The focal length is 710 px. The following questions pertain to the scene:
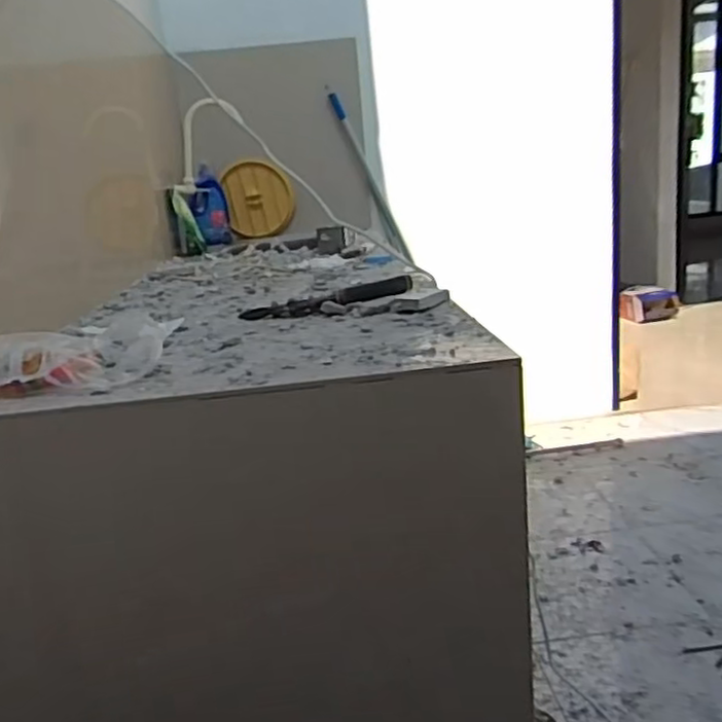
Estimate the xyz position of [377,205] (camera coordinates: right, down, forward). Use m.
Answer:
(0.053, -0.488, 2.225)

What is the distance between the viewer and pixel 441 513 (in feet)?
2.417

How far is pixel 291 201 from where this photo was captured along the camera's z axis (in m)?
2.200

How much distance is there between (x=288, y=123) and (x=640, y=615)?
1.683m

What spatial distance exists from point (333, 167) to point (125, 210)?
645 mm

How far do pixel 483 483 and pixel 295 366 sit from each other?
22.4cm

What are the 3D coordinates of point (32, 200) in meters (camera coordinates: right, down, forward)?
(-1.058, -0.518, 2.288)

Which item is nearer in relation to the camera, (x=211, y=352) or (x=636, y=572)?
(x=211, y=352)

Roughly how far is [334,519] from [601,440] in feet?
5.160

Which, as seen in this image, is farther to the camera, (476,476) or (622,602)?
(622,602)

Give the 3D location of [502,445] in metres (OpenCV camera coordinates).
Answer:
(0.137, 0.082, 0.691)

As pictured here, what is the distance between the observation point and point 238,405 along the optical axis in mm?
829

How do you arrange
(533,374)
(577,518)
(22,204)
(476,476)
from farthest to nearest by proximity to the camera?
(533,374) > (22,204) > (577,518) > (476,476)

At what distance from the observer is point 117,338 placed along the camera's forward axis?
85.7 centimetres

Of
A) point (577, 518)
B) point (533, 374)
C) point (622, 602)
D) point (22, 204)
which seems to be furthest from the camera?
point (533, 374)

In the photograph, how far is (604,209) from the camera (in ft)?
7.311

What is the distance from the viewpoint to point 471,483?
0.714 metres

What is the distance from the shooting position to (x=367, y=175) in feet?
7.294

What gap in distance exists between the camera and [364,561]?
0.798 metres

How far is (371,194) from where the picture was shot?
2.237 meters

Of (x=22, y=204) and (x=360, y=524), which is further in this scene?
(x=22, y=204)

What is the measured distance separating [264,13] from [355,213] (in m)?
0.680

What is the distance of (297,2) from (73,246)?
103.6 cm
